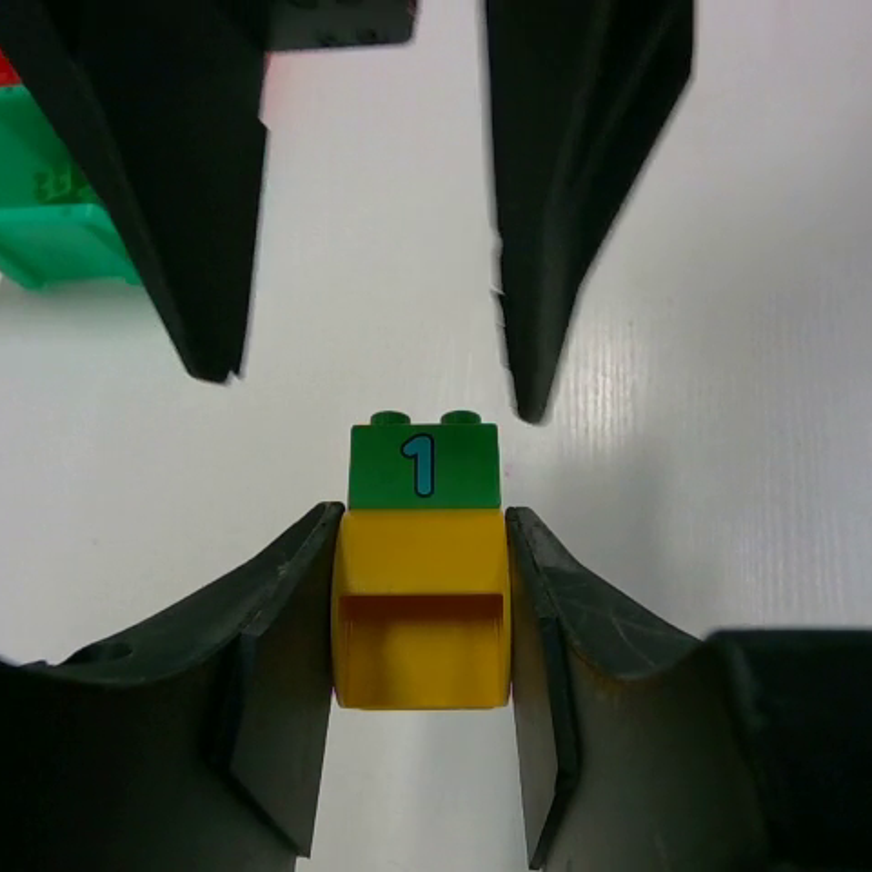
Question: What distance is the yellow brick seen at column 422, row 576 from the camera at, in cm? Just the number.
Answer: 12.9

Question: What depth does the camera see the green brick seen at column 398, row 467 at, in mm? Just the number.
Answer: 147

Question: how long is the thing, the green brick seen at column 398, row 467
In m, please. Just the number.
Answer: 0.031

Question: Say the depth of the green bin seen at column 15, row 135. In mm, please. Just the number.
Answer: 514

